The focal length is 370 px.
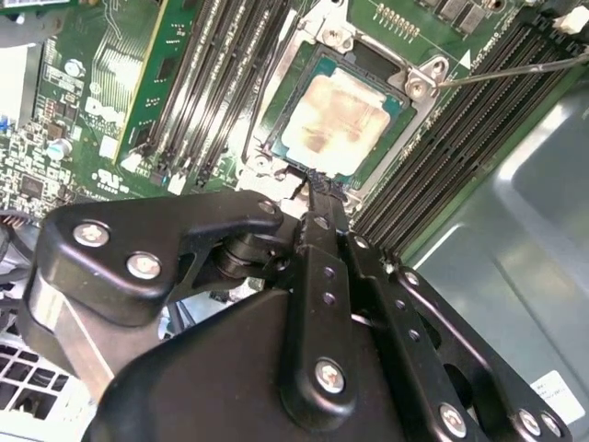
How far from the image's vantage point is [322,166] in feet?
0.620

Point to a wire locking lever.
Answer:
(515,69)

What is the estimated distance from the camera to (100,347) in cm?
6.1

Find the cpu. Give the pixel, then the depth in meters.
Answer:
(340, 114), 0.174 meters

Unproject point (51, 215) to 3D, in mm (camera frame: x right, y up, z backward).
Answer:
(-46, 1, -68)

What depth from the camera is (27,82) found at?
167 mm

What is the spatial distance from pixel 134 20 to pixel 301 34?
0.240ft

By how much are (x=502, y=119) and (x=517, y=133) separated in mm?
14

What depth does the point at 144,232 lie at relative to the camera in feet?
0.253

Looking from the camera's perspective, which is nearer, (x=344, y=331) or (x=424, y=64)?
(x=344, y=331)

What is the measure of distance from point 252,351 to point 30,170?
0.198 metres

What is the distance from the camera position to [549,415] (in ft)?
0.278

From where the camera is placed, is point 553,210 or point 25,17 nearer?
point 25,17

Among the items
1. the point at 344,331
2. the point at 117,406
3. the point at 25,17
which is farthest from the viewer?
the point at 25,17

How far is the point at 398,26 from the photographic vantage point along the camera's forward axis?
159 mm

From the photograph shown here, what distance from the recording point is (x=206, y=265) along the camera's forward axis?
10.7cm

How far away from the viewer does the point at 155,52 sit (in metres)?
0.138

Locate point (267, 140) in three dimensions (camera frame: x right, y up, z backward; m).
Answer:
(-0.013, 0.040, -0.186)

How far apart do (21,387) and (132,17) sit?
8.39 inches
